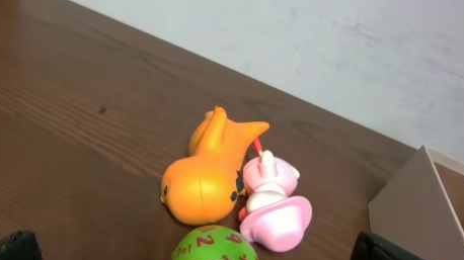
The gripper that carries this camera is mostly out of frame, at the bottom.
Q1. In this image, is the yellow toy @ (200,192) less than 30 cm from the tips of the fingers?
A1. Yep.

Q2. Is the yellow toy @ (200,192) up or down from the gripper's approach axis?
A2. Down.

